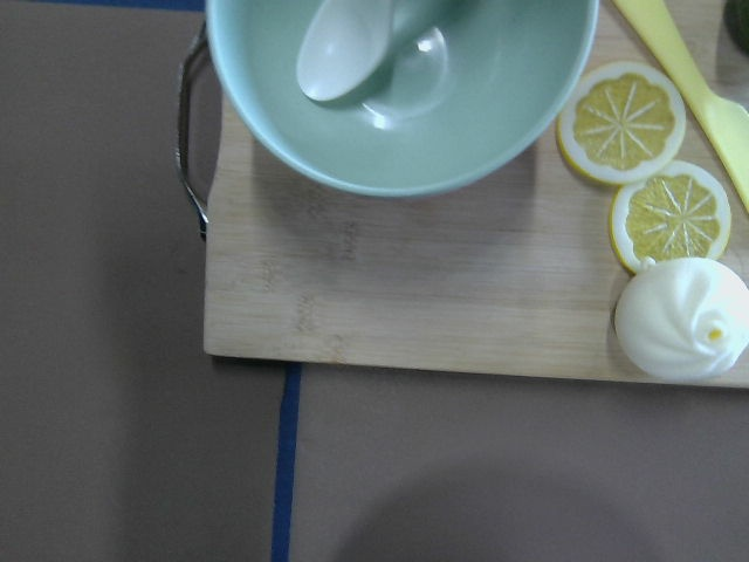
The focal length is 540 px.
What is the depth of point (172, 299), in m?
0.28
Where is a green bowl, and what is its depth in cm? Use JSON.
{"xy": [472, 88], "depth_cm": 23.3}
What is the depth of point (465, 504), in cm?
28.8
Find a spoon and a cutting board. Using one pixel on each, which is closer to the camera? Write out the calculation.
Spoon: pixel (349, 34), depth ≈ 22.6 cm
Cutting board: pixel (495, 275), depth ≈ 26.9 cm
Comparison: 22.6 < 26.9
Closer: spoon
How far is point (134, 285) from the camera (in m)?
0.28
